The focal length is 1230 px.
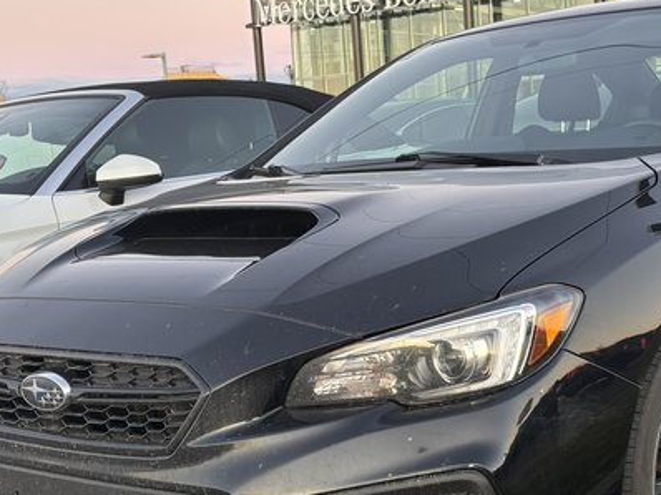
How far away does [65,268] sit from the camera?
3.07 metres

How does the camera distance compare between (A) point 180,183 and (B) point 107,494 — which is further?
(A) point 180,183

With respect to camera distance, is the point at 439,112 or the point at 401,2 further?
the point at 401,2

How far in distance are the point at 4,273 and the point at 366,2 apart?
3841cm

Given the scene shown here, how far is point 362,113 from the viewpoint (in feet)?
13.6

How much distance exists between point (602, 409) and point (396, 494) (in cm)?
48

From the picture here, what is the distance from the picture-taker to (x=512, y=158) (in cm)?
339

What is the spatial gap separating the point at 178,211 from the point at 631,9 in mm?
1701

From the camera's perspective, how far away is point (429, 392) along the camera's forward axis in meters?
2.38

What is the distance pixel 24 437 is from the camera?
2.71 metres

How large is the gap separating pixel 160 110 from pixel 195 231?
2.74 meters

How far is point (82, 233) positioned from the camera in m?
3.40

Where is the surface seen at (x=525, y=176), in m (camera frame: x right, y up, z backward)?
(0.50, 0.18, -3.11)

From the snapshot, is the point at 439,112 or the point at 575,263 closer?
the point at 575,263

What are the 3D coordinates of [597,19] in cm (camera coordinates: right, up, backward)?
(87, 75, -400)

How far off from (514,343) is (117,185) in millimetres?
2440

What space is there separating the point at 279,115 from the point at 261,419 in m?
4.10

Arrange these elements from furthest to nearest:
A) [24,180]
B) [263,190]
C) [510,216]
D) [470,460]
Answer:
[24,180] > [263,190] > [510,216] > [470,460]

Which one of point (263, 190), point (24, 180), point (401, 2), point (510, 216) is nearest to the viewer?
point (510, 216)

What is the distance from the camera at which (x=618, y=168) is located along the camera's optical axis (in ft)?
9.96

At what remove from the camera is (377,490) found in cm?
233

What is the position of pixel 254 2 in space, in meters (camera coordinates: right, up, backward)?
(-2.63, 8.73, -45.09)

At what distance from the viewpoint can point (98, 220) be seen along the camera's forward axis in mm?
3576
